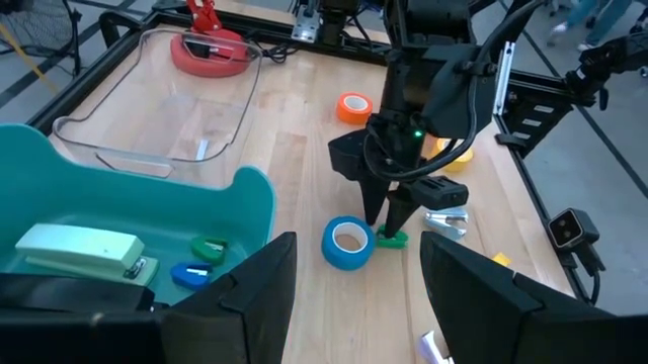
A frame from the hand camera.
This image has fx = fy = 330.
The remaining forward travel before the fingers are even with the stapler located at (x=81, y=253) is 16cm.
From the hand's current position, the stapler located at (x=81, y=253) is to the left.
